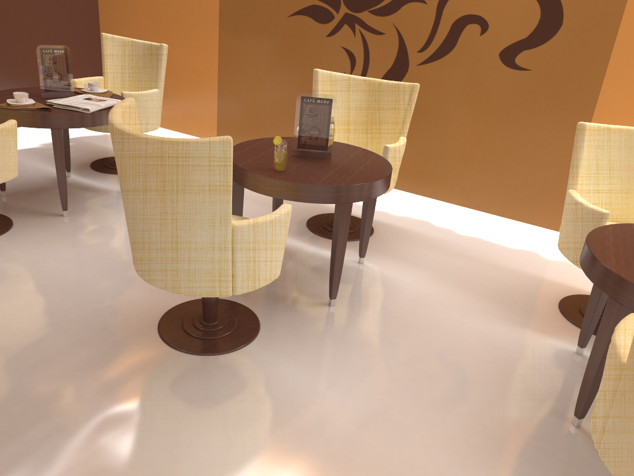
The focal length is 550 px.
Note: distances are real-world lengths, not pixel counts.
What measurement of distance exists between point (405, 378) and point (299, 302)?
29.1 inches

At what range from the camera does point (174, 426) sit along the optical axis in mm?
2010

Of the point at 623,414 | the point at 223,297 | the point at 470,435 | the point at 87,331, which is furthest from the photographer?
the point at 223,297

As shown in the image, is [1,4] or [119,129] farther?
[1,4]

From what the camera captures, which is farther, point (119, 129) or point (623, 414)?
point (119, 129)

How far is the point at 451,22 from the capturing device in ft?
12.5

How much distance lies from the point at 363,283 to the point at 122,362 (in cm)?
139

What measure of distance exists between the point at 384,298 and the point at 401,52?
2.02 metres

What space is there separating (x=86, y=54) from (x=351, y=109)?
314 cm

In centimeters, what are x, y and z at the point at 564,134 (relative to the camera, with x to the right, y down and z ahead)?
(166, -69, 368)

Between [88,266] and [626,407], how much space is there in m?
2.63

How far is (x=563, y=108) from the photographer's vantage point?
363 cm

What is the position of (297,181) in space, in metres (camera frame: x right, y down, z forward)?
(-0.09, -0.26, 2.56)

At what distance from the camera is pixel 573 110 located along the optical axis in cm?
361

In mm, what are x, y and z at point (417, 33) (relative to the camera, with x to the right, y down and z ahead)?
(725, -1475, 3957)

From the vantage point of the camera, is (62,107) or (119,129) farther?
(62,107)

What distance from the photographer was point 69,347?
237cm

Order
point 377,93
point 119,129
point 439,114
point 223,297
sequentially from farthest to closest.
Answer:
point 439,114
point 377,93
point 223,297
point 119,129

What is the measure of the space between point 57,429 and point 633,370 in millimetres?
1845

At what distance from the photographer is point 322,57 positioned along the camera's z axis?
173 inches

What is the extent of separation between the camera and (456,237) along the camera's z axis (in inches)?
153

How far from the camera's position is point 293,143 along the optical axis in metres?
3.18

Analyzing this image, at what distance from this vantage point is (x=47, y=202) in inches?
149
